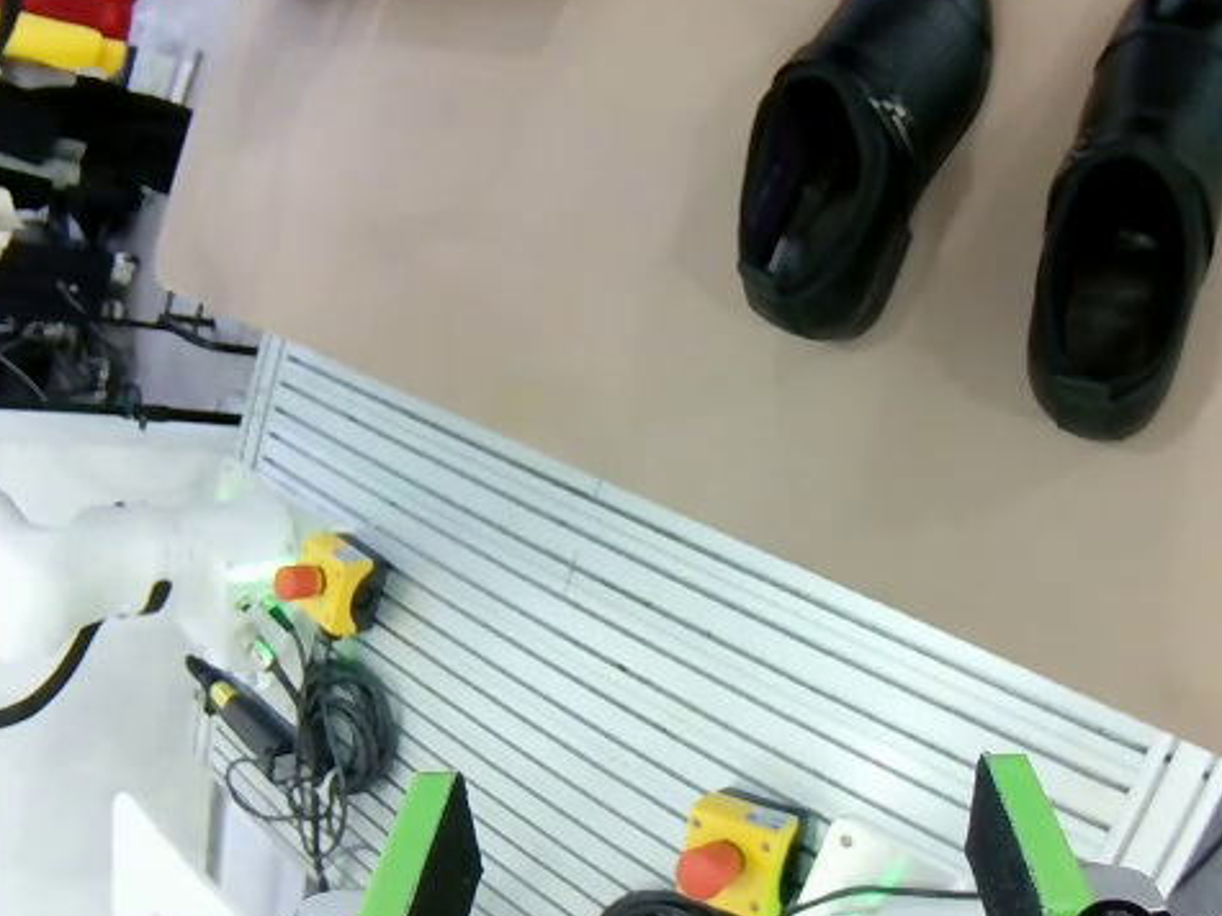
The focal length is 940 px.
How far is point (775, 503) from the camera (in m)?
0.546
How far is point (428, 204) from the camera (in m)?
0.681
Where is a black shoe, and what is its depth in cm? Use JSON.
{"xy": [870, 106], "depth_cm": 41.6}
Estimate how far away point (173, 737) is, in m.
1.928
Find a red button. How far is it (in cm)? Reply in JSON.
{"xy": [711, 865], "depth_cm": 62.3}
